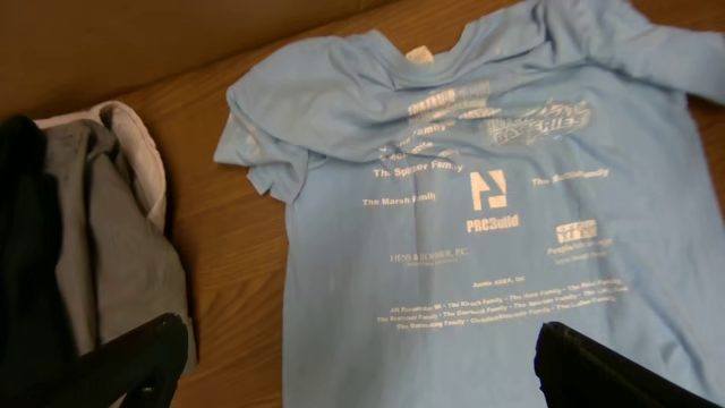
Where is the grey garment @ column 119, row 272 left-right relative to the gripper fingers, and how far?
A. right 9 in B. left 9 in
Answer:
B
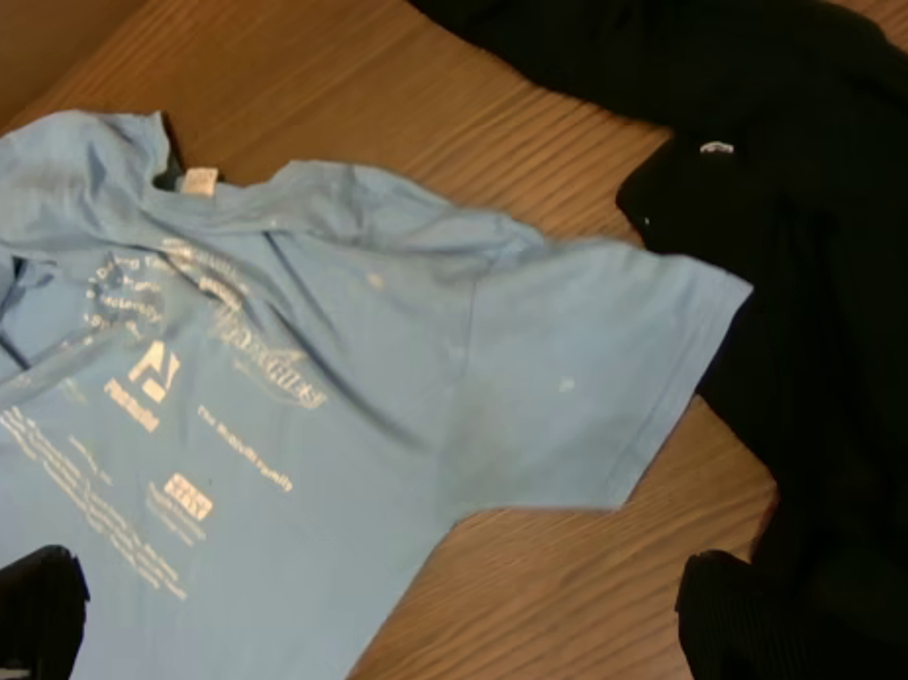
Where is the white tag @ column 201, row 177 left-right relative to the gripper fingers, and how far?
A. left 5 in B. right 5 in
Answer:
A
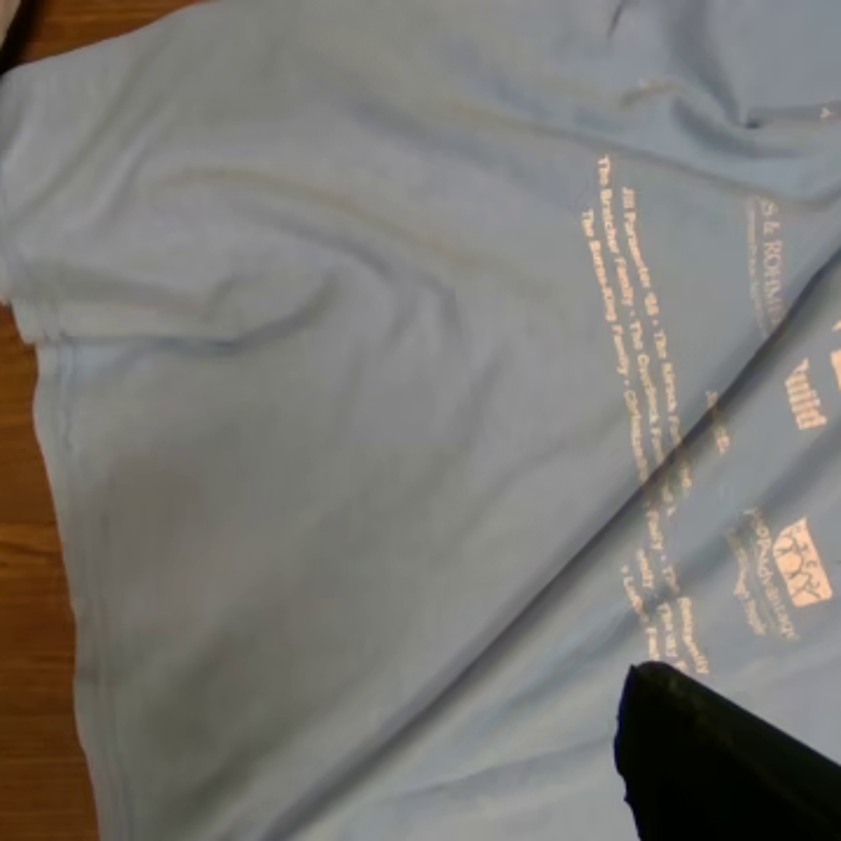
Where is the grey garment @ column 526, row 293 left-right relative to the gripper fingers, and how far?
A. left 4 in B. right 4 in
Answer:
B
